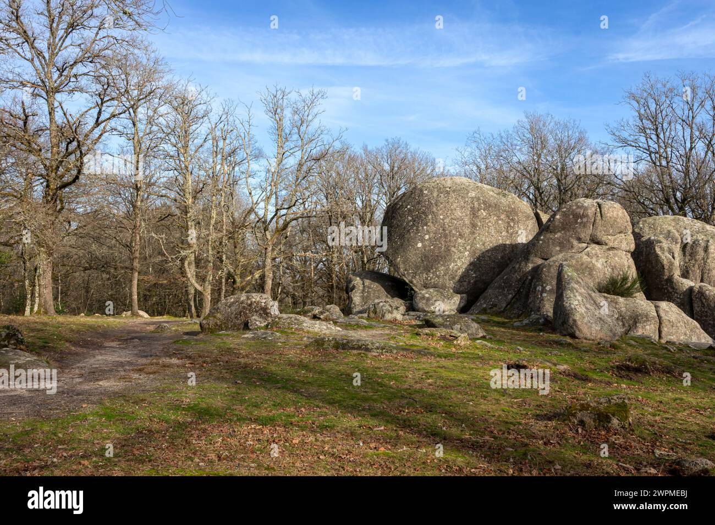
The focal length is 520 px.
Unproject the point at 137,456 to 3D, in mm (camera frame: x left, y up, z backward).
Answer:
(2559, -2258, -6031)

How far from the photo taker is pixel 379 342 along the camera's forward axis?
1370cm

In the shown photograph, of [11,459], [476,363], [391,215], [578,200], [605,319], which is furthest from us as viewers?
[391,215]

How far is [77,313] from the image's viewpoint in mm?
40656

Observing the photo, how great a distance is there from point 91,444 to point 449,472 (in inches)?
172

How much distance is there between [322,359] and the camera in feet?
40.8

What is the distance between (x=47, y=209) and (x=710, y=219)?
3832 cm

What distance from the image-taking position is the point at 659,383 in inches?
436

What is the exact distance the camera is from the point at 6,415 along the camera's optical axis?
7.66 m

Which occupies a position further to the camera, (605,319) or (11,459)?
(605,319)

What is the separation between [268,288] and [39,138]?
14.7 metres

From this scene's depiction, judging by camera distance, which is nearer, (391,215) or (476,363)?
(476,363)

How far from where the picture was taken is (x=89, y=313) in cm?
4344

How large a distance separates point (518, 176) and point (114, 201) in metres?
30.9

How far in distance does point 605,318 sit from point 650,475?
446 inches

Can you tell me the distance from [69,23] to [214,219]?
12.7 m

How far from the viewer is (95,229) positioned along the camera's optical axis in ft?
98.0

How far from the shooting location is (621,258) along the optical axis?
20.8 meters

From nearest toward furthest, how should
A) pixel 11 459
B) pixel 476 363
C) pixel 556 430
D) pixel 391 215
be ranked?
pixel 11 459 < pixel 556 430 < pixel 476 363 < pixel 391 215

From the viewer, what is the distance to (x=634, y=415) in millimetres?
8289

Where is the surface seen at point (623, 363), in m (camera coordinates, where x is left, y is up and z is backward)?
(-6.25, -2.38, -12.17)

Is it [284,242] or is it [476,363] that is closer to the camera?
[476,363]

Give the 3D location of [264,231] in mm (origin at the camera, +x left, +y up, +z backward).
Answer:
(5759, 1931, -32188)
